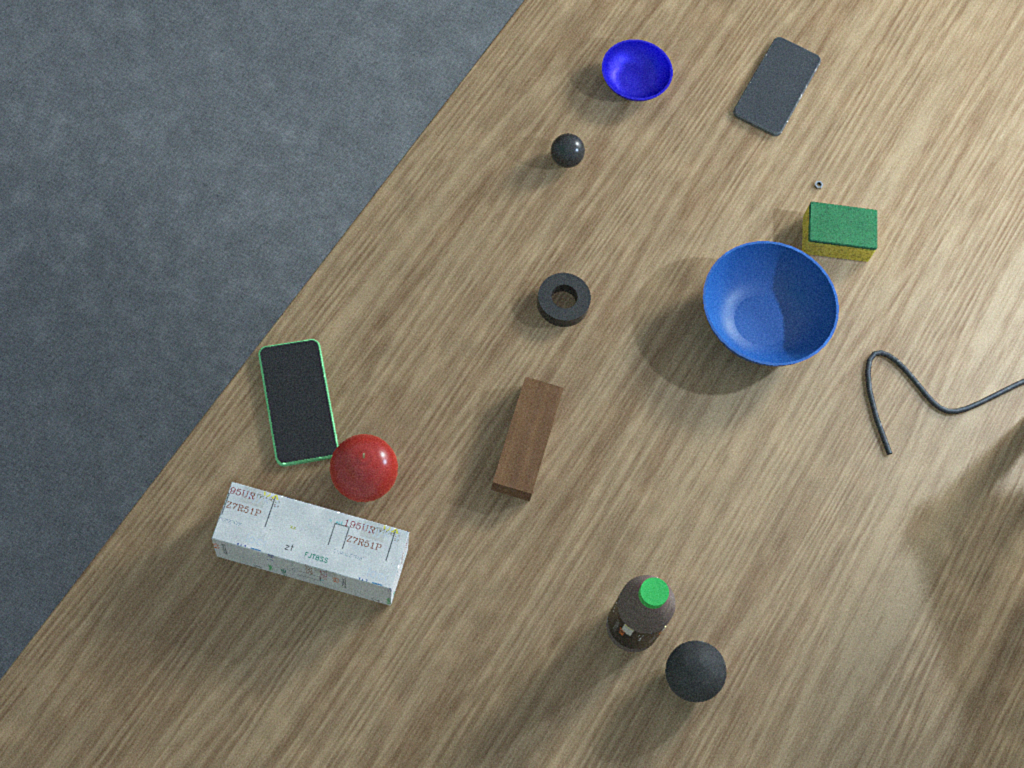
The estimated depth of the bowl near (770, 303) from the camera is 1.92 m.
The distance from the camera to the block near (527, 439) is 1.79 m.
A string stretched from the surface at (429, 17) to the surface at (53, 720) would measure 1.83 m.
Looking at the ball near (695, 671) and the surface at (429, 17), what sits nearer the lens is the ball near (695, 671).
The 3D distance between the surface at (281, 307) and the ball near (695, 671) comes to 1.37 m.
